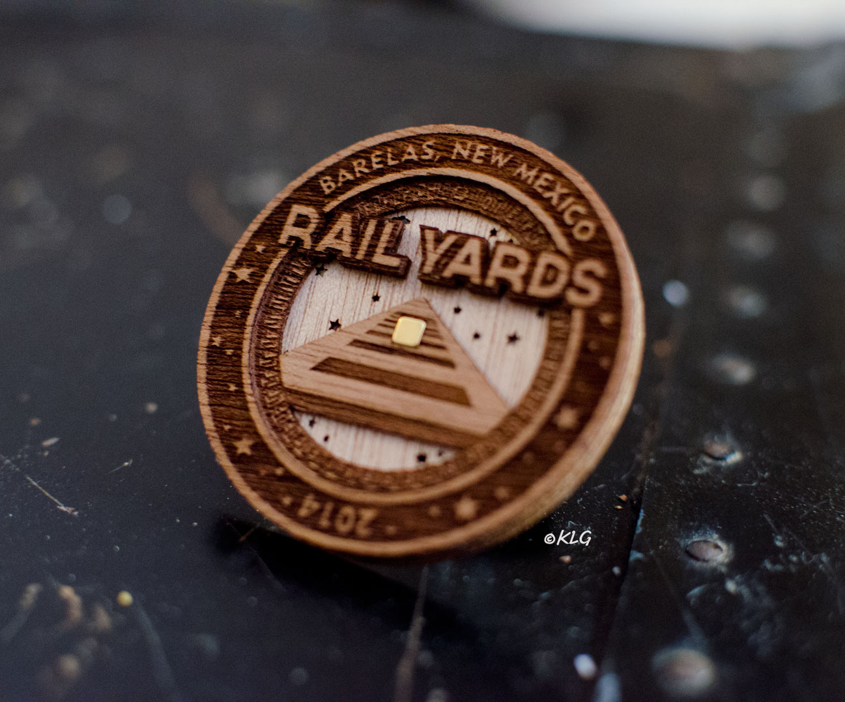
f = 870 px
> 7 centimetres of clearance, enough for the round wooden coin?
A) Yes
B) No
A) Yes
